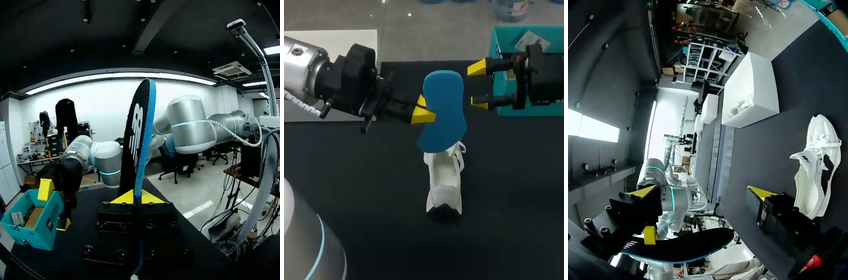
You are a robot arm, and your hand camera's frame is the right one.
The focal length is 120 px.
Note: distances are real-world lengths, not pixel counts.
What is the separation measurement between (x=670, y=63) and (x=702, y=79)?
4.599 ft

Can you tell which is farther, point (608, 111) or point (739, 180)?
point (608, 111)

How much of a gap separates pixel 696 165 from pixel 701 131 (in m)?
0.721

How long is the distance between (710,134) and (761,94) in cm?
132.4

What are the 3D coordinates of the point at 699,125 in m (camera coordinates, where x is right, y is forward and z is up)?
(-0.179, 2.601, 0.318)

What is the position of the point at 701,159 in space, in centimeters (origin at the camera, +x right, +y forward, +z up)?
(-11.5, 209.8, -32.7)

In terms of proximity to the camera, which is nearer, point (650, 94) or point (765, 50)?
point (765, 50)

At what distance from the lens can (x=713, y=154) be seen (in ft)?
4.646

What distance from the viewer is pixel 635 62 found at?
3.099 meters

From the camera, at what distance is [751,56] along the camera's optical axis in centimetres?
45.8

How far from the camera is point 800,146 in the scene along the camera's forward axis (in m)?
0.334

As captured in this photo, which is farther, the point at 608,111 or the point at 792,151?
the point at 608,111

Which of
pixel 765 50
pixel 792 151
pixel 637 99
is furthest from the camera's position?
pixel 637 99

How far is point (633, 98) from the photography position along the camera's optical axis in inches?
155.83

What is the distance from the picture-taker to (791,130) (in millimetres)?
380

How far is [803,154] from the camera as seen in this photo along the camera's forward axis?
188 mm

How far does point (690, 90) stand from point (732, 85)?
4300mm

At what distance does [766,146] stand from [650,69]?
4820 mm

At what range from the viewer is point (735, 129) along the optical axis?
900 millimetres

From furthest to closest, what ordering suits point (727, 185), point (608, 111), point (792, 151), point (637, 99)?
point (637, 99), point (608, 111), point (727, 185), point (792, 151)

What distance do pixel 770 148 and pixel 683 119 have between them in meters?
3.831

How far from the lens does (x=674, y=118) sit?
458.9 cm

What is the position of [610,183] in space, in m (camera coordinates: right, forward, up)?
(-2.553, 2.328, -1.134)
